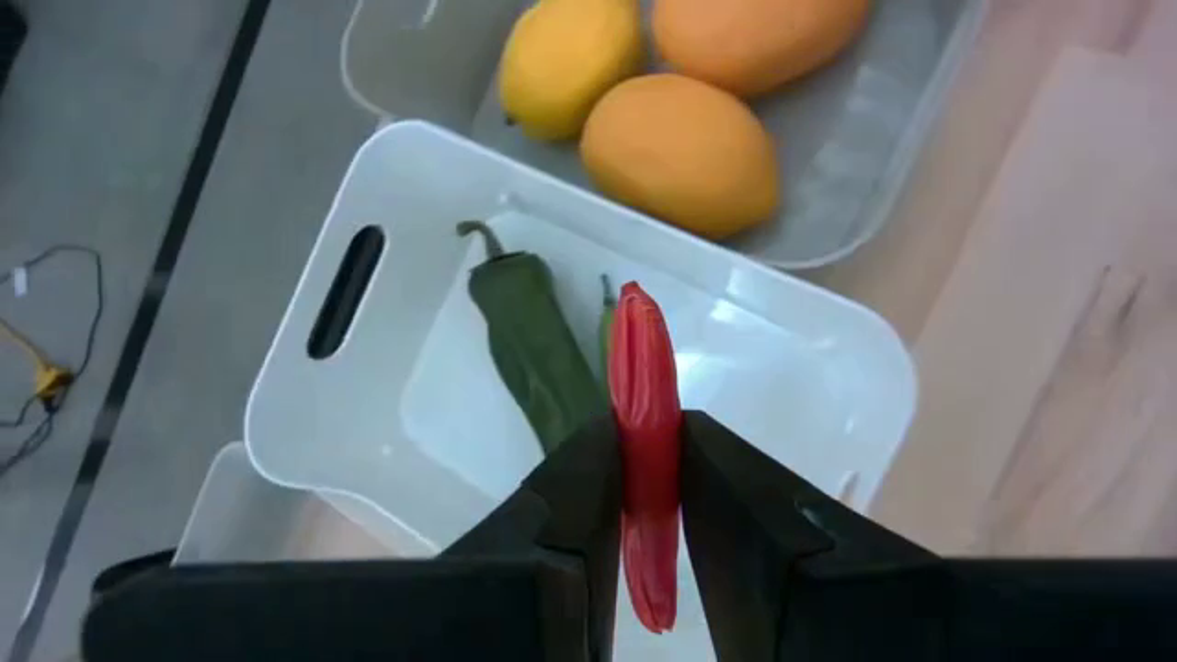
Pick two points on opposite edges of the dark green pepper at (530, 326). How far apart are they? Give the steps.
Actual span ≈ 3.1 cm
Edges: (490, 344), (561, 313)
Span in pixels = √((561 − 490)² + (344 − 313)²) = 77 px
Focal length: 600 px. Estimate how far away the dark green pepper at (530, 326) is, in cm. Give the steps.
Depth = focal length × actual span ÷ span in pixels = 600 × 3.1 ÷ 77 = 24.2 cm
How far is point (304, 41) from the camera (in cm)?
145.4
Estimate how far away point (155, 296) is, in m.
1.571
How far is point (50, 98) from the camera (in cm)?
176.0
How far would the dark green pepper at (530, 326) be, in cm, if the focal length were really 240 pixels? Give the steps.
Depth = focal length × actual span ÷ span in pixels = 240 × 3.1 ÷ 77 = 9.7 cm
